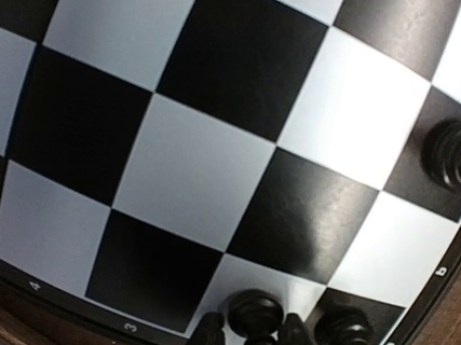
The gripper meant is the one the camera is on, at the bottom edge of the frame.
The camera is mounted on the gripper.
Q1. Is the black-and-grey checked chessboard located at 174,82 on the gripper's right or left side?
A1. left

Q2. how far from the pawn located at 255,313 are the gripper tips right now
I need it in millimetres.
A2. 10 millimetres

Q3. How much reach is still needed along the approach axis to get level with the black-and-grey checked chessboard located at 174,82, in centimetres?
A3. 1.7 centimetres

